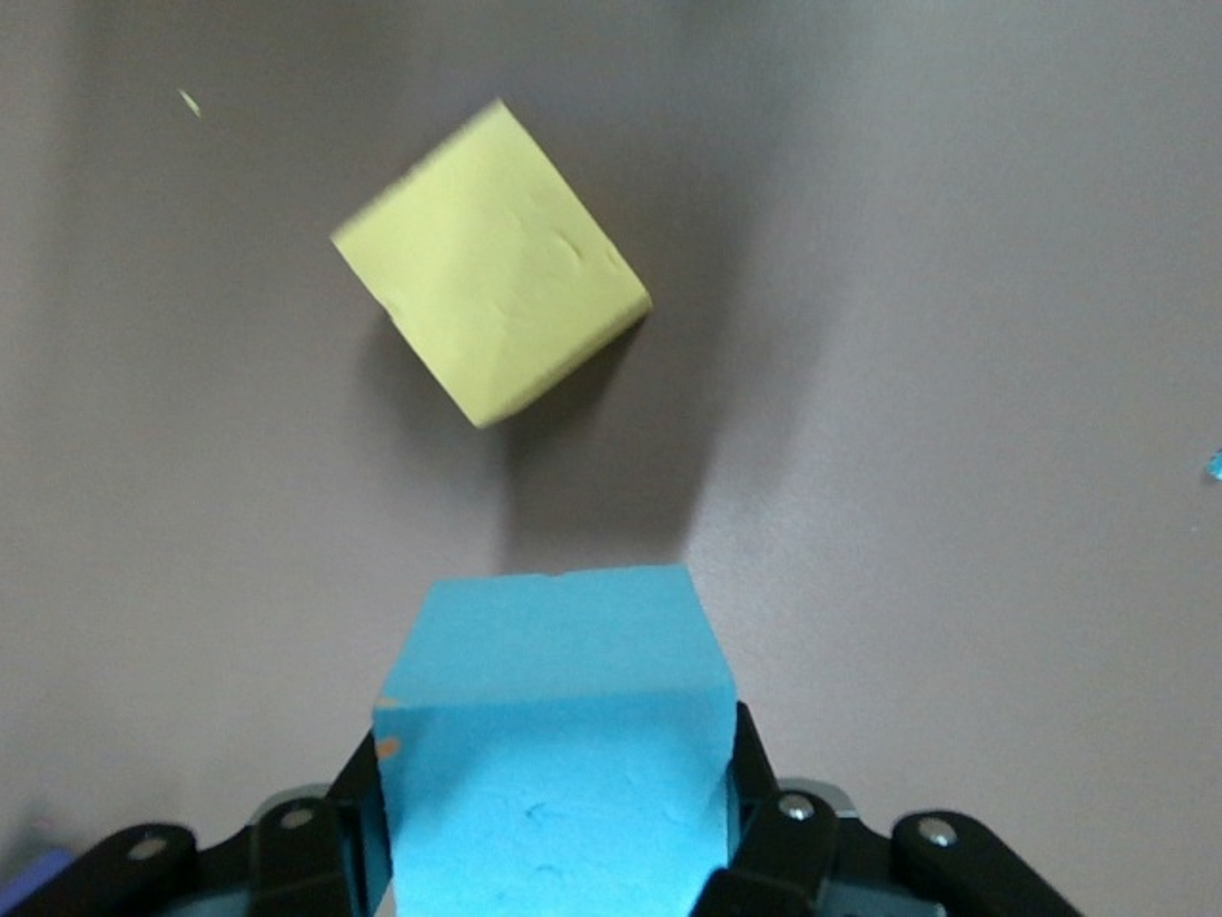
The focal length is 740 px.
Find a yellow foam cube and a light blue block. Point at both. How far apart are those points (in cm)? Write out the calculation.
Yellow foam cube: pixel (482, 253), depth ~ 19.0 cm
Light blue block: pixel (554, 715), depth ~ 12.0 cm
Difference across the image ~ 9.8 cm
Depth difference = 19.0 - 12.0 = 7.0 cm
Straight-line distance = sqrt(difference across the image**2 + depth difference**2) = sqrt(9.8**2 + 7.0**2) = 12.0 cm
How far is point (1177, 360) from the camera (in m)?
0.241
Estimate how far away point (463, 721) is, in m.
0.119
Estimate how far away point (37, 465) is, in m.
0.268
